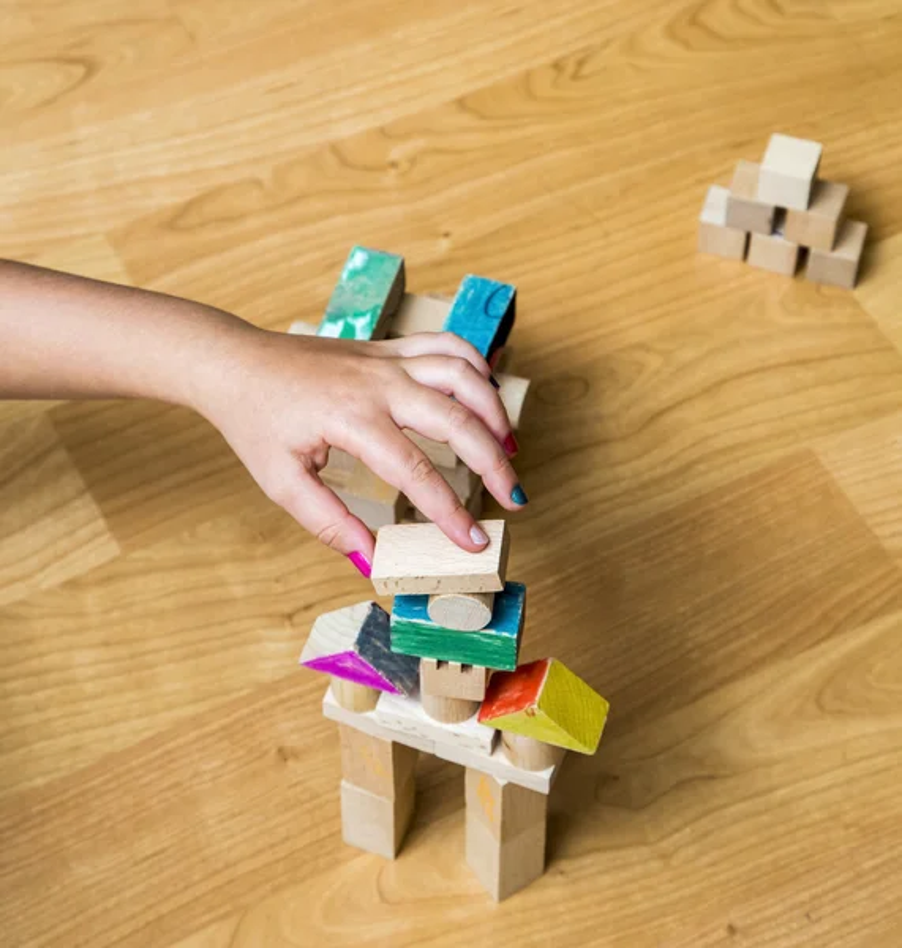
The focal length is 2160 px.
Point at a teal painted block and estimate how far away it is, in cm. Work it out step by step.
Location: (458, 642)
Edges: (392, 632), (522, 631)
Size in pixels = sqrt((522 - 392)**2 + (632 - 631)**2) = 130 px
Real size ~ 5.9 cm
Depth = focal length * real size / size in pixels = 2160 * 5.9 / 130 = 98.0 cm
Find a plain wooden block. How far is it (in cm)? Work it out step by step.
Location: (438, 561)
Edges: (373, 561), (506, 560)
Size in pixels = sqrt((506 - 373)**2 + (561 - 560)**2) = 133 px
Real size ~ 5.9 cm
Depth = focal length * real size / size in pixels = 2160 * 5.9 / 133 = 95.8 cm
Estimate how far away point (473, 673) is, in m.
1.002
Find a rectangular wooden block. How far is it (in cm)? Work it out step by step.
Location: (443, 746)
Edges: (323, 708), (553, 784)
Size in pixels = sqrt((553 - 323)**2 + (784 - 708)**2) = 242 px
Real size ~ 11.7 cm
Depth = focal length * real size / size in pixels = 2160 * 11.7 / 242 = 104.4 cm
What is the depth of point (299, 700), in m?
1.166
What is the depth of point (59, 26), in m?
1.527
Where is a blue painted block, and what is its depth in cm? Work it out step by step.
Location: (482, 313)
Edges: (481, 353), (487, 280)
Size in pixels = sqrt((487 - 481)**2 + (353 - 280)**2) = 73 px
Real size ~ 4.1 cm
Depth = focal length * real size / size in pixels = 2160 * 4.1 / 73 = 121.3 cm
